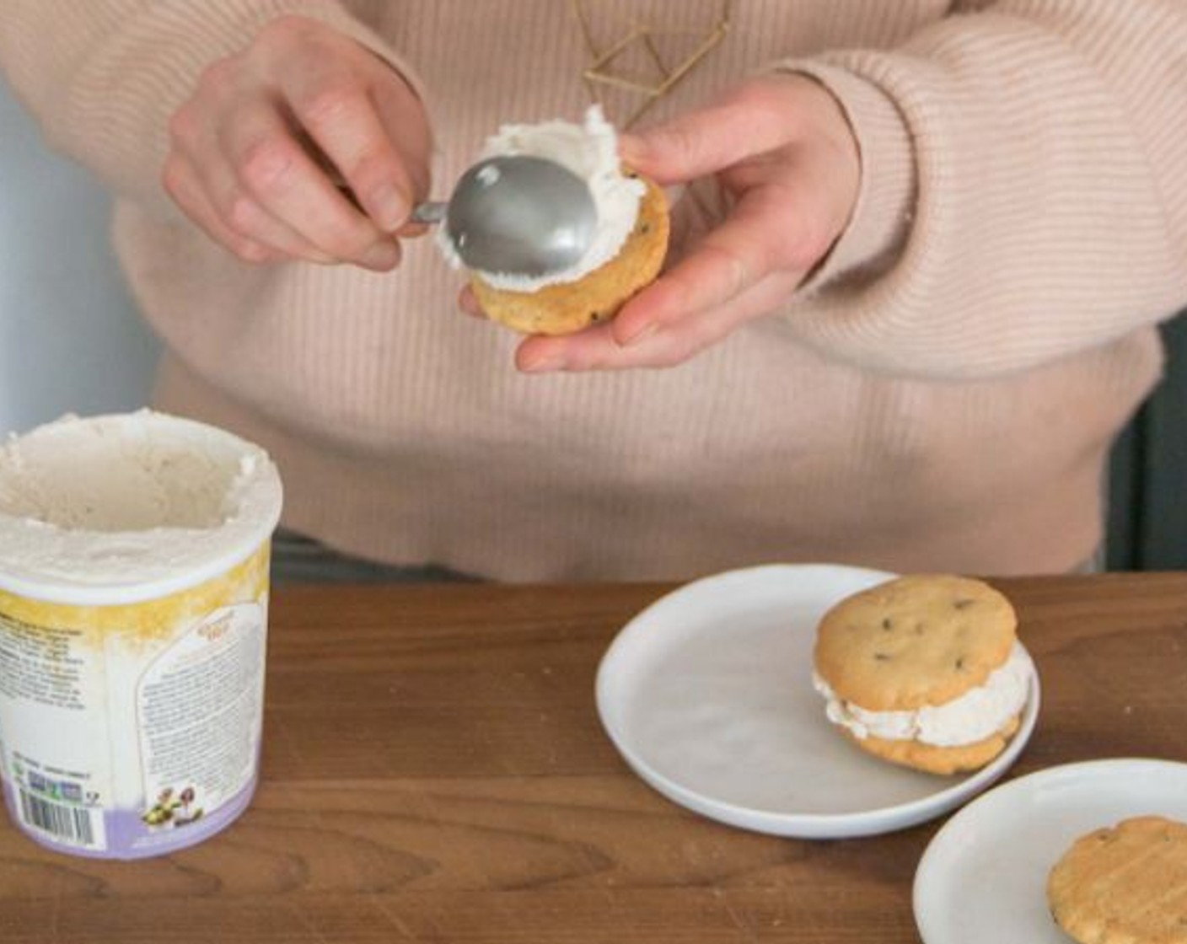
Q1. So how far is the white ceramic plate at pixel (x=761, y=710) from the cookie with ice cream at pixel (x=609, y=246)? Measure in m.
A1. Roughly 0.190m.

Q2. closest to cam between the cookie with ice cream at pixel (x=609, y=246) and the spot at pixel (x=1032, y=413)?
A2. The cookie with ice cream at pixel (x=609, y=246).

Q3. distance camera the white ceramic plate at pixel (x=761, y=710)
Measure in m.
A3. Roughly 1.131m.

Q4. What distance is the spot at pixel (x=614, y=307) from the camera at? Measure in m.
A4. Roughly 1.056m.

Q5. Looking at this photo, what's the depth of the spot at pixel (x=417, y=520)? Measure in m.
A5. Roughly 1.383m.

